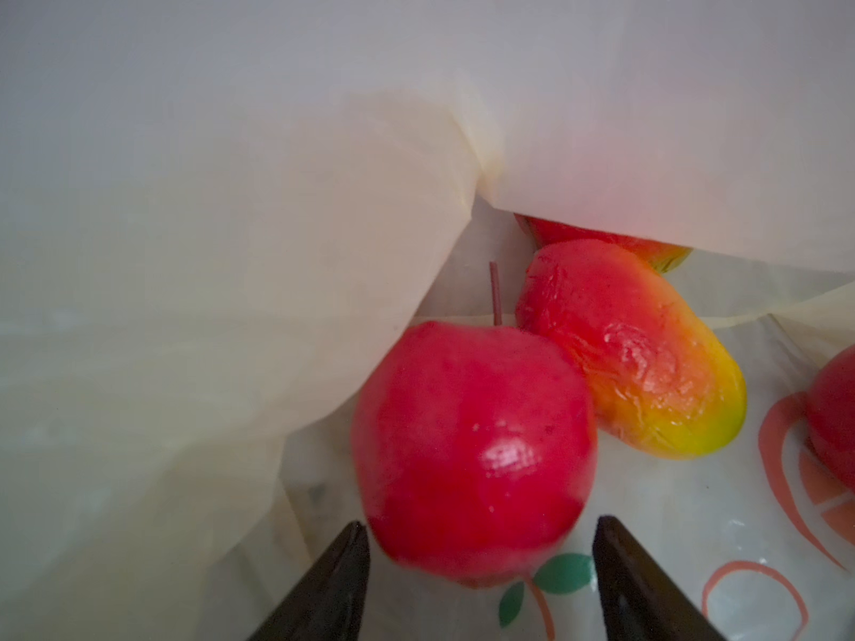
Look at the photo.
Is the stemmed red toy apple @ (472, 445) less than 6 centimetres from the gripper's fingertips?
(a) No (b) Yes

b

